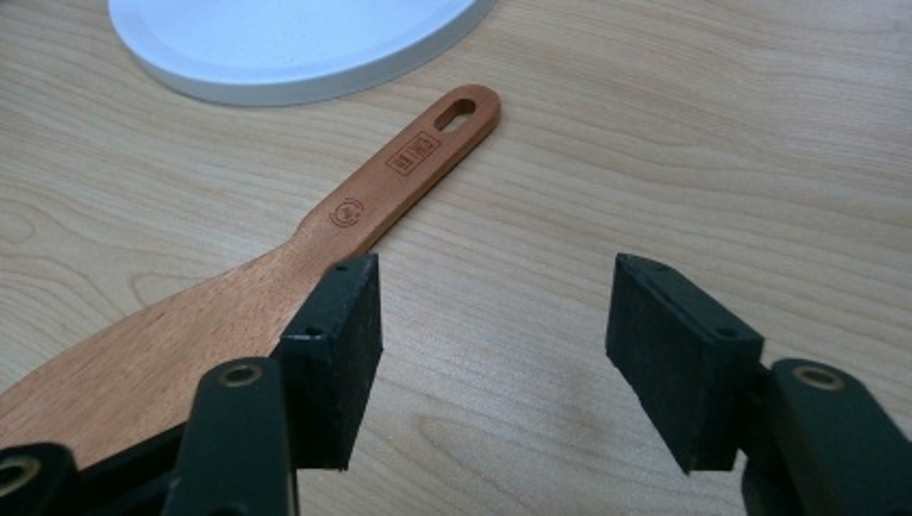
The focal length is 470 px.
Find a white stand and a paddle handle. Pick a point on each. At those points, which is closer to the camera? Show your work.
White stand: at (248, 52), depth ≈ 20.6 cm
Paddle handle: at (343, 226), depth ≈ 15.9 cm
Comparison: 15.9 < 20.6
Answer: paddle handle
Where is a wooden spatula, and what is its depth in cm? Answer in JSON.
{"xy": [108, 394], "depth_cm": 14.0}
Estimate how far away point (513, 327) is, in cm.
14.6
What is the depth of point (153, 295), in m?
0.163
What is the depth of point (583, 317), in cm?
14.6
